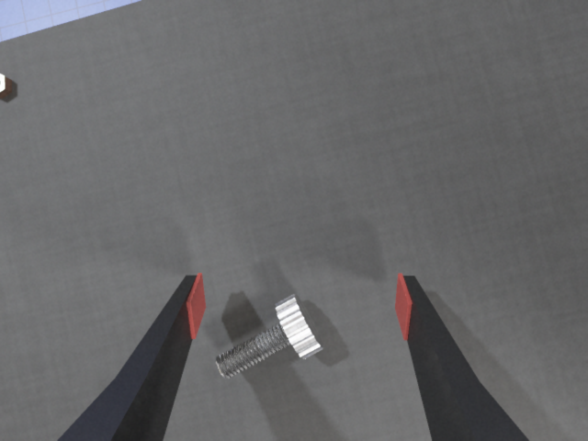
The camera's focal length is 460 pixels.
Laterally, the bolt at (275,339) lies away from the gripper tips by 0.4 inches left.
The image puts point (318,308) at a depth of 7.6 inches.
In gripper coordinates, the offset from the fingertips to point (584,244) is 4.5 inches right, 0.5 inches up and 0.7 inches forward.
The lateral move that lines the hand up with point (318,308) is 0.3 inches right.
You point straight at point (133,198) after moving 2.9 inches left and 0.9 inches up.
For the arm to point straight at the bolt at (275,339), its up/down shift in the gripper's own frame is 0.7 inches down.
